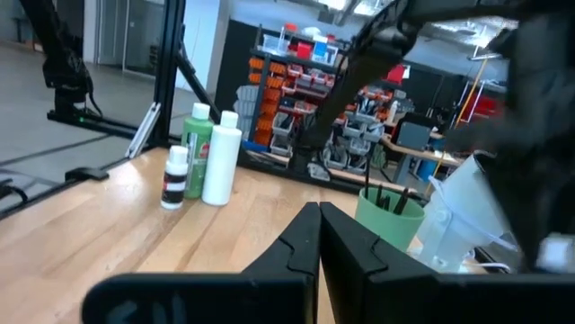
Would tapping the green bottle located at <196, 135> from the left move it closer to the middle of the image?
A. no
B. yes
B. yes
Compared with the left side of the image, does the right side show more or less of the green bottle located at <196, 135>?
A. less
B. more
A. less
